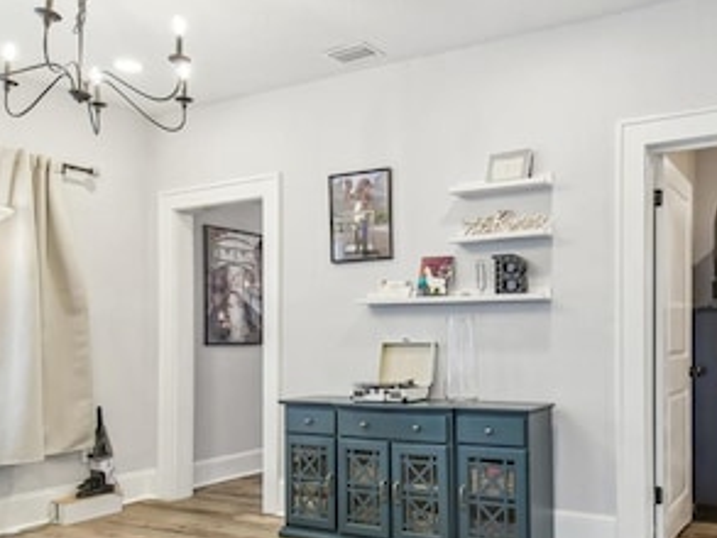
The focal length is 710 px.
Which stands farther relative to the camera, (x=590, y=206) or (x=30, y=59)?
(x=30, y=59)

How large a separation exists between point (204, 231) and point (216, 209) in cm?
23

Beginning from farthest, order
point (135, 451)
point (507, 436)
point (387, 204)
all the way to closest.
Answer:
1. point (135, 451)
2. point (387, 204)
3. point (507, 436)

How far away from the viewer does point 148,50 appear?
429 cm

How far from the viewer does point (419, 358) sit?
4.07m

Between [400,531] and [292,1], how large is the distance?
2.73 meters

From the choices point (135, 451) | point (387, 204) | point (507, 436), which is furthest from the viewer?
point (135, 451)

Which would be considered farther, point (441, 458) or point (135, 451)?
point (135, 451)

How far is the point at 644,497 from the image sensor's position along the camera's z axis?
3.26 m

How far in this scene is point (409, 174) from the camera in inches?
167

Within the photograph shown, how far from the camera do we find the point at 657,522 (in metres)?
3.33

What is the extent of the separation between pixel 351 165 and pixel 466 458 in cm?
198

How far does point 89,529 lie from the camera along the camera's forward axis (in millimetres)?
4463

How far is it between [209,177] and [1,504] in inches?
97.4

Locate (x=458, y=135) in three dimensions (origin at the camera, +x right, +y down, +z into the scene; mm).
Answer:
(592, -742, 4071)

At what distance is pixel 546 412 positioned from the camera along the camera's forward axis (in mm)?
3492

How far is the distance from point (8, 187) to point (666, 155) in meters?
3.85

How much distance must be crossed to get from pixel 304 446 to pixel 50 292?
1991mm

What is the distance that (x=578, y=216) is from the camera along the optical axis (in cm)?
360

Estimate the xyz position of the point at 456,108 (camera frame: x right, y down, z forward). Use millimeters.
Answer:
(580, -895, 4097)

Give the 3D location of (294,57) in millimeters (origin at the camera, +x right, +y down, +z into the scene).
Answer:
(-338, -1213, 4362)

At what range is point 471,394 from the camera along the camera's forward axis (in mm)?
3879
